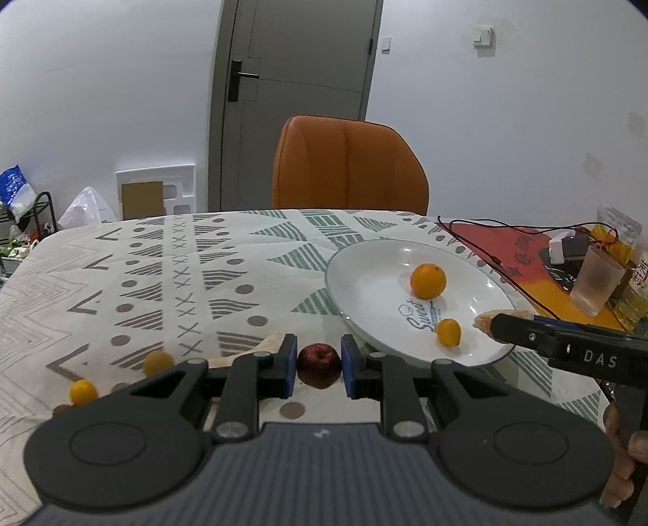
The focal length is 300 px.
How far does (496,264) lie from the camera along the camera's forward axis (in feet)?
1.513

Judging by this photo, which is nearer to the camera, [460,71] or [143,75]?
[460,71]

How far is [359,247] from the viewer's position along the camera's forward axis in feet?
1.123

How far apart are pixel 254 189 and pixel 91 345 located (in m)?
1.567

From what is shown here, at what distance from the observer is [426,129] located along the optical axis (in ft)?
3.923

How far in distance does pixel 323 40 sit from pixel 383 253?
1.582 meters

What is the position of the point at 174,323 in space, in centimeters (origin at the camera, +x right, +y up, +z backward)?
(-13.0, -4.8, -24.2)

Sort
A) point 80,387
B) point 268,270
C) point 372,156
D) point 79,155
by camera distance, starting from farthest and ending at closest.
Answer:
point 79,155
point 372,156
point 268,270
point 80,387

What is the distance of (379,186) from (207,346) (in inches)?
28.40

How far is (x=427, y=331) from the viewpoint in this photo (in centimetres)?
28.3

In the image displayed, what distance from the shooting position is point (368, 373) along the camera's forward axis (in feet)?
0.329

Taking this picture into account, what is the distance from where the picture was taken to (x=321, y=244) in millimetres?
410

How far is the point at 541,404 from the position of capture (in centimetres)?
5.7

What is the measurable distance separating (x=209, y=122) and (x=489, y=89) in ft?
4.356

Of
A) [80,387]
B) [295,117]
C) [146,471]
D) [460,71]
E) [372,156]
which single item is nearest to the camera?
[146,471]

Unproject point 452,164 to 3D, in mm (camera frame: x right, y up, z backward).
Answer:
(535, 428, -1091)

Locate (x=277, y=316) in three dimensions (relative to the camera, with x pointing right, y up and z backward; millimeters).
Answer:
(-41, -43, -278)

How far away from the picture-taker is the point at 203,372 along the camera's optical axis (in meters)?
0.086

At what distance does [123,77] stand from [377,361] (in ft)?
5.709

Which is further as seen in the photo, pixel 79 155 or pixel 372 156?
pixel 79 155

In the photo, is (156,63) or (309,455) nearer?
(309,455)

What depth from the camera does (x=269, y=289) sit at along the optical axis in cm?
30.7

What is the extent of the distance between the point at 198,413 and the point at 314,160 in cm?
71.1
